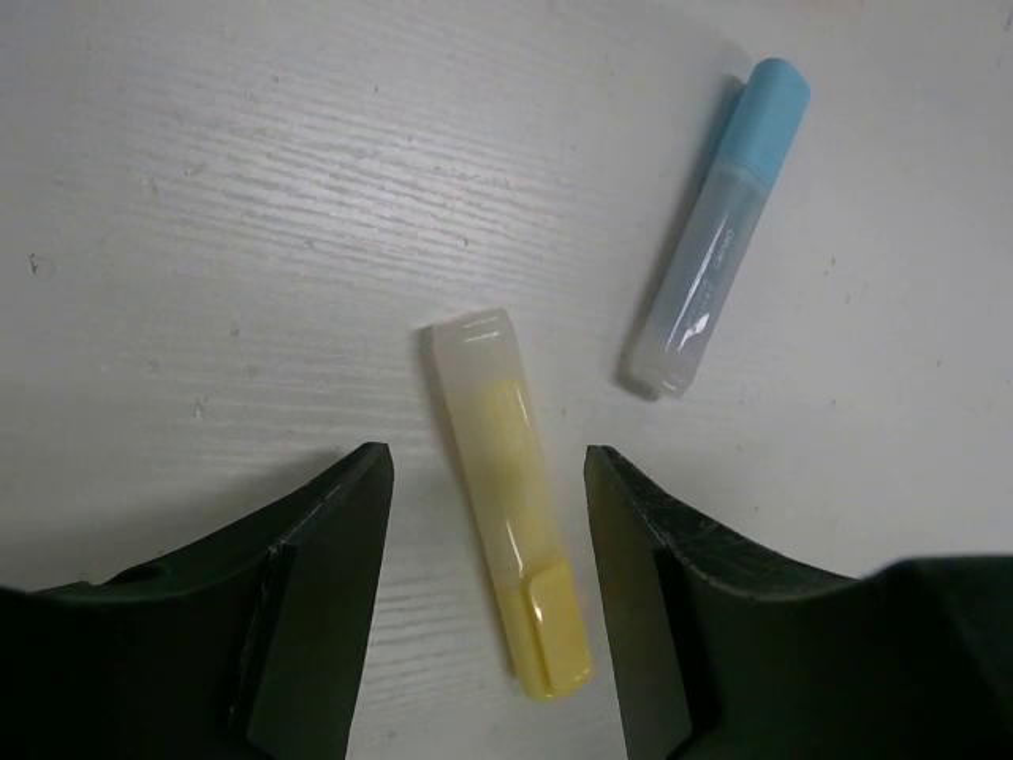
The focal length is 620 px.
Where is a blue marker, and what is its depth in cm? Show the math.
Pixel: (713, 230)
Endpoints: (689, 216), (749, 243)
Span in the image = sqrt((749 - 689)**2 + (243 - 216)**2) = 66 px
Physical span ~ 2.2 cm
Depth = focal length * physical span / span in the image = 620 * 2.2 / 66 = 20.7 cm
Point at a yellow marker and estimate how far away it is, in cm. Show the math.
Pixel: (507, 507)
Endpoints: (465, 316), (563, 696)
Span in the image = sqrt((563 - 465)**2 + (696 - 316)**2) = 392 px
Physical span ~ 11.5 cm
Depth = focal length * physical span / span in the image = 620 * 11.5 / 392 = 18.2 cm
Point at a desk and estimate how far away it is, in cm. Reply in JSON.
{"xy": [190, 190], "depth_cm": 13.6}
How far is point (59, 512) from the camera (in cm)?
12.9
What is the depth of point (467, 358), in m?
0.168
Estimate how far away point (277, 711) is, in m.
0.078
